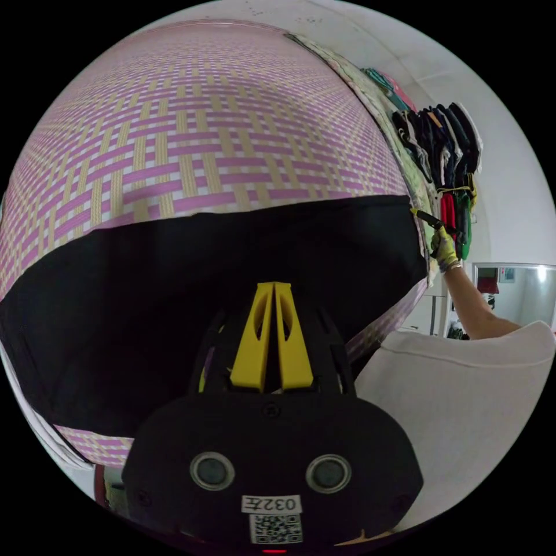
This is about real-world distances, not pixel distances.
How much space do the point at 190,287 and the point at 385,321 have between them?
44.1 cm

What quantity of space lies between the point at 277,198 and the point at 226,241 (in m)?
0.104

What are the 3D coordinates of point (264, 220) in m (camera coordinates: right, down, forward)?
(-0.019, -0.085, 0.214)

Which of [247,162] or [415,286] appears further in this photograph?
[415,286]

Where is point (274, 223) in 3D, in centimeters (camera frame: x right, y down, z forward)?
(-0.5, -8.4, 22.2)

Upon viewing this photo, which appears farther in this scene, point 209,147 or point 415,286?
point 415,286

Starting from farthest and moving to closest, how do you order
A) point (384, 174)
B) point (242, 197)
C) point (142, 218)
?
point (384, 174)
point (242, 197)
point (142, 218)

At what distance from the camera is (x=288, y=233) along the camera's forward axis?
23.3 centimetres

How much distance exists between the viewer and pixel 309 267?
25.0cm

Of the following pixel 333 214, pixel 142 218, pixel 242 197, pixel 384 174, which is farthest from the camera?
pixel 384 174

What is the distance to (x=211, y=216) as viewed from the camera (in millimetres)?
181

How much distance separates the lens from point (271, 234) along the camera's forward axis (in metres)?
0.220

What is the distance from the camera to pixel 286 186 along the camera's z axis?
0.232m

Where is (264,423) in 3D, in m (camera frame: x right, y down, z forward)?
(-0.005, 0.046, 0.042)

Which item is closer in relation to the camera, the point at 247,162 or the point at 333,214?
the point at 247,162

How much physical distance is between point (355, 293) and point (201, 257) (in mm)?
276

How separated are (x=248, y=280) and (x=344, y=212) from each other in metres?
0.235

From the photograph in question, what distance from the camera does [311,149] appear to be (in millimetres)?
262

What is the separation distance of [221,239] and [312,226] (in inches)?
5.78

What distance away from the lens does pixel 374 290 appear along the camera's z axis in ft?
1.104

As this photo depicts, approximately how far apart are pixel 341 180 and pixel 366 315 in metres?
0.297

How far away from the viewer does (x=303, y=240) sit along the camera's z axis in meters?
0.245

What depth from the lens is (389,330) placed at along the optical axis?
1.269ft
